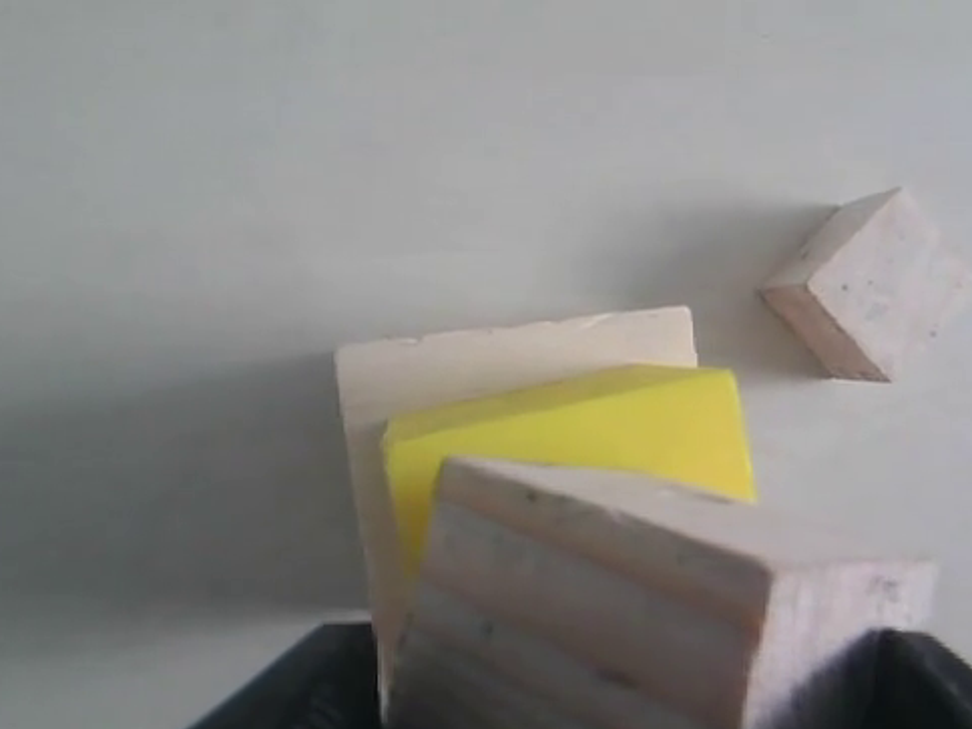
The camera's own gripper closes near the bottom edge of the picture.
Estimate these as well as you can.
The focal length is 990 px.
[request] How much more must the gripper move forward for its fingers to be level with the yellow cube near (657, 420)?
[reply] 5.5 centimetres
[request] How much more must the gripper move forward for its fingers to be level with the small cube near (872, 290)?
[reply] 17.1 centimetres
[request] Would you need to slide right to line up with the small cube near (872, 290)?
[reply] Yes
